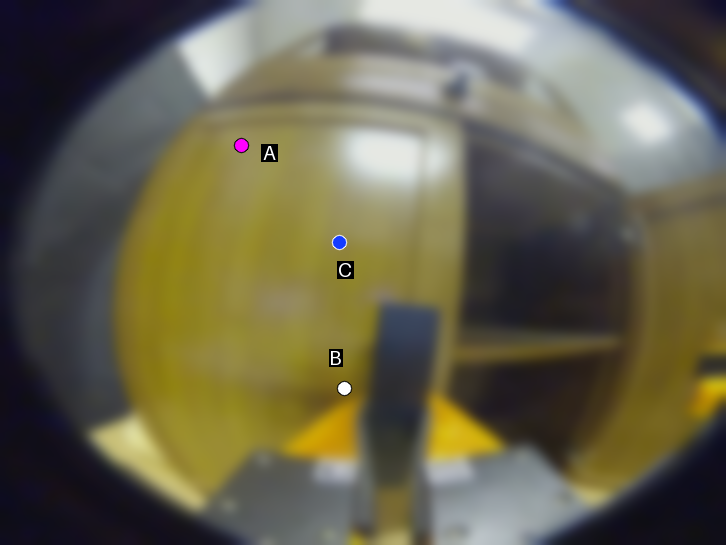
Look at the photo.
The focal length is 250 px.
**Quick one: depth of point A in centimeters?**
13.2 centimetres

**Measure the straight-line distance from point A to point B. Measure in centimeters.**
18.2 centimetres

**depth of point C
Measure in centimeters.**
12.5 centimetres

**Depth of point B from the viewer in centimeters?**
11.5 centimetres

